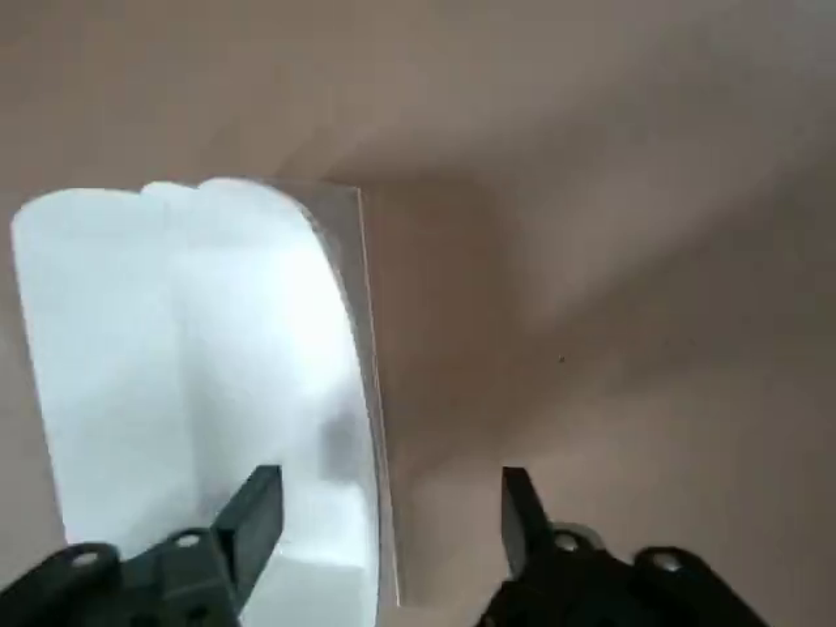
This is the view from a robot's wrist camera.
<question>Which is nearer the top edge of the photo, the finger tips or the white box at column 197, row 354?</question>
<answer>the white box at column 197, row 354</answer>
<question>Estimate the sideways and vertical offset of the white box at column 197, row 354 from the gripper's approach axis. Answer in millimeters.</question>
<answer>left: 63 mm / up: 39 mm</answer>
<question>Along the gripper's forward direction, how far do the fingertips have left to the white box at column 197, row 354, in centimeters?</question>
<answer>0.9 cm</answer>
